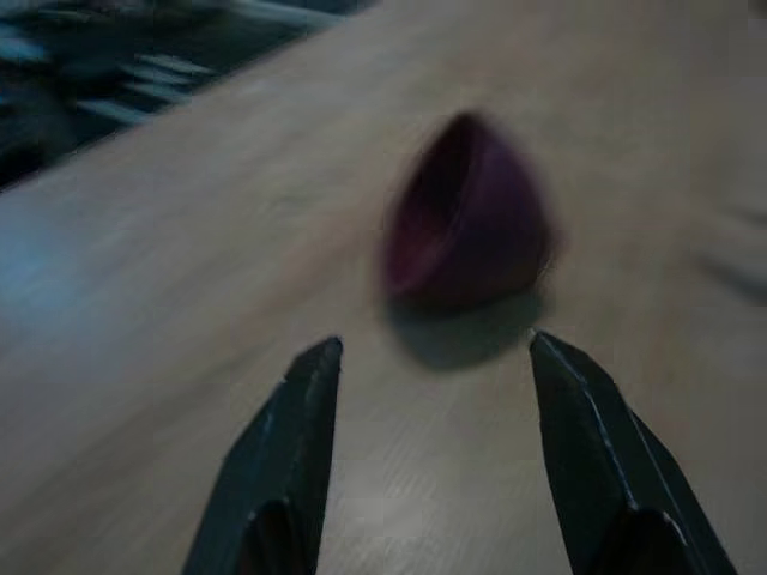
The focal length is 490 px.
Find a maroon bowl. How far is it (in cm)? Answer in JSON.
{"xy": [470, 242], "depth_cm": 19.1}
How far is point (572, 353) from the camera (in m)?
0.09
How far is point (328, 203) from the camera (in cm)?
29.3
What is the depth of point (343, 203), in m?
0.29
